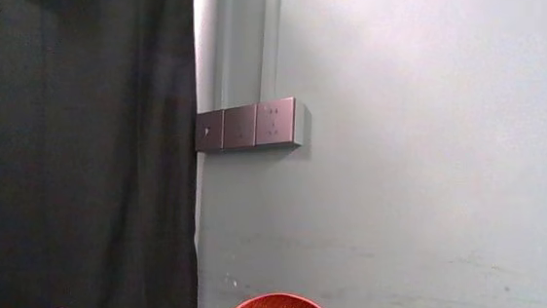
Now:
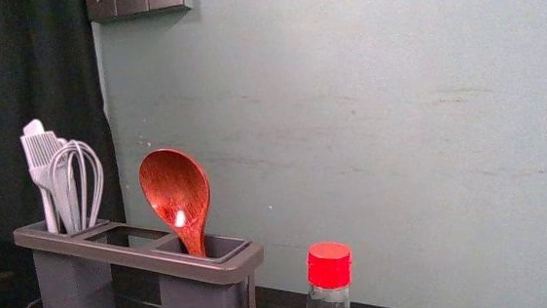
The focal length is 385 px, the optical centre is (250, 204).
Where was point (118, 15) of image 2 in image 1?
[224, 147]
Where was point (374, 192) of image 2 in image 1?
out of view
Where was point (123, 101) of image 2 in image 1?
[215, 233]
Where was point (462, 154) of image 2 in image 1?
out of view
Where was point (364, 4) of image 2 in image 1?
[523, 153]
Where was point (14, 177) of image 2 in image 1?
[88, 305]
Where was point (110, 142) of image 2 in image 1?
[194, 275]
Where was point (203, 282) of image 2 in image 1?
out of view
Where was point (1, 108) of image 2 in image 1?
[92, 232]
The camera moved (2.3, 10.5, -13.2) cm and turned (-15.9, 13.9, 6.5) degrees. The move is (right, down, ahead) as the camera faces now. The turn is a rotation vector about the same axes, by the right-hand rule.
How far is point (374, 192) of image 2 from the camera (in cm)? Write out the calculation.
Same point in image 1: out of view, so can't triangulate
Depth ≈ 78.0 cm
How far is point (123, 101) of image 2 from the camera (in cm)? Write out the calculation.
Same point in image 1: (215, 233)
Lens distortion: small
Without the rotation = (215, 233) rotated by (15.9, -13.9, -6.5) degrees = (112, 133)
Shift in y = 133 − 101 = 32 px
Pixels from centre = 133 − 204 = -71 px
Depth = (focal length × move down − pixels from centre × move ahead) / shift = (385 × 10.5 − (-71) × (-13.2)) / 32 = (4042.5 − 937.2) / 32 = 3105.3 / 32 = 97.0 cm
